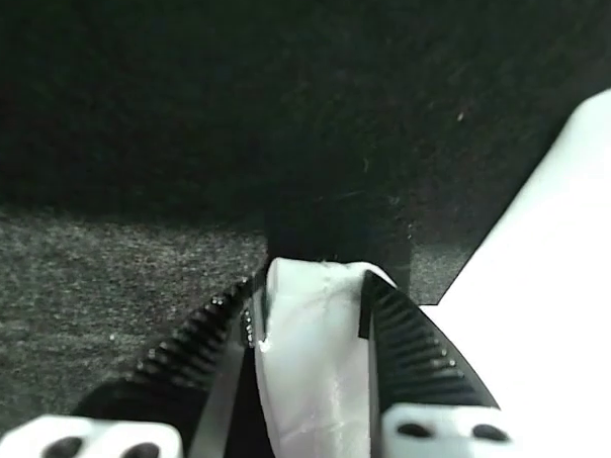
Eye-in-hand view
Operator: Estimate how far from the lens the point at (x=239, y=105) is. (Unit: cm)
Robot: 10.0
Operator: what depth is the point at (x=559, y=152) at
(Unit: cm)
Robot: 10.9
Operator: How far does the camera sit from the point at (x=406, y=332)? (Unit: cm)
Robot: 10.8
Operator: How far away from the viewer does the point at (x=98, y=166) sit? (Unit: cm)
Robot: 10.5
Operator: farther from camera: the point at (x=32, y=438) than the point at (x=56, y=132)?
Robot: nope
